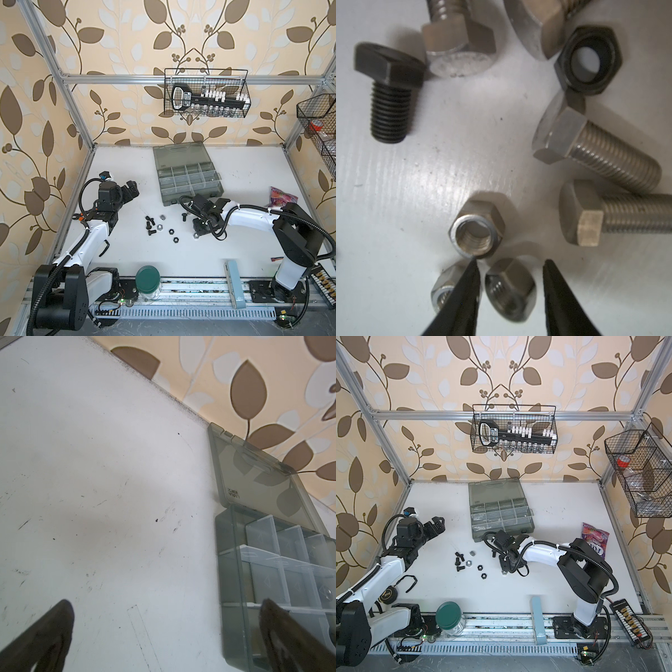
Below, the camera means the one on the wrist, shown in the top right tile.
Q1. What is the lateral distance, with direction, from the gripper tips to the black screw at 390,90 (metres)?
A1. 0.046 metres to the left

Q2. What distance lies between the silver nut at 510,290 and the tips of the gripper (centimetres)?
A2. 0.7 centimetres

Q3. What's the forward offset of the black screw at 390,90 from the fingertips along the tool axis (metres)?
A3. 0.015 metres

